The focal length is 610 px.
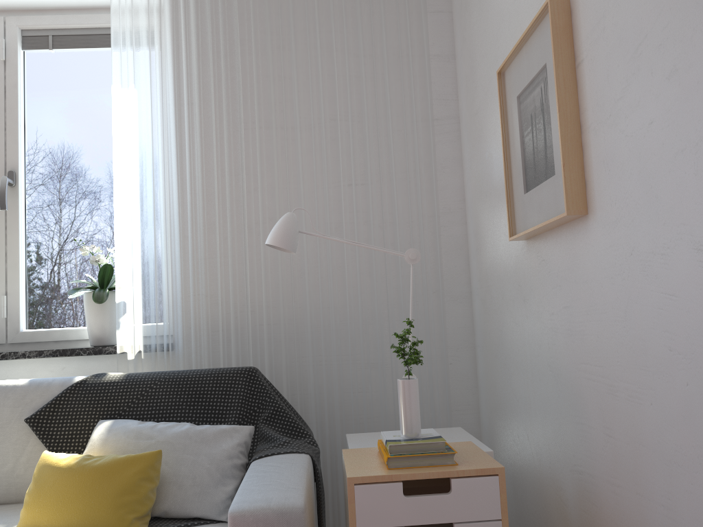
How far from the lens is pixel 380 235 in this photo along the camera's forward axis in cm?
240

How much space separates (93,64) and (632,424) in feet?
8.60

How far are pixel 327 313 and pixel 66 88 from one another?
1583mm

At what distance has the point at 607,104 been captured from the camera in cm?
128

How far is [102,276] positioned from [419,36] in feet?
5.31

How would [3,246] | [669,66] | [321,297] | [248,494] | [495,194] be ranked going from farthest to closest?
[3,246]
[321,297]
[495,194]
[248,494]
[669,66]

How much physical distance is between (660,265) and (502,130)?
0.84 meters

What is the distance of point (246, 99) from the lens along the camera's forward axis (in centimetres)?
245

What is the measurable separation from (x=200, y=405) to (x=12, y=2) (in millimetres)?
1994

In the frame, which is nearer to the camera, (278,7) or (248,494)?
(248,494)

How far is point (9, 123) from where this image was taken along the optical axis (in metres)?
2.67

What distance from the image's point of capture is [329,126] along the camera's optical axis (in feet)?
7.97

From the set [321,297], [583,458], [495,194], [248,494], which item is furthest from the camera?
[321,297]

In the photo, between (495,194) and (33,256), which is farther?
(33,256)

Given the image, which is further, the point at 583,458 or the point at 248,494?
the point at 583,458

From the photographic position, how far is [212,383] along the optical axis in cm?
207

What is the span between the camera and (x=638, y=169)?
3.83 feet

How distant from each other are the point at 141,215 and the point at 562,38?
1.64m

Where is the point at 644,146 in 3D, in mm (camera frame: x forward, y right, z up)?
(1142, 550, 240)

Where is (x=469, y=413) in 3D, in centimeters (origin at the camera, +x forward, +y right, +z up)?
(245, 47, -56)

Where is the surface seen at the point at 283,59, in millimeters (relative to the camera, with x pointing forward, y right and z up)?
(2465, -277, 870)

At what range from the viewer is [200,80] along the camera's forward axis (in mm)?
2440

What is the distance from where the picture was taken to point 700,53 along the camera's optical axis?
0.97 meters
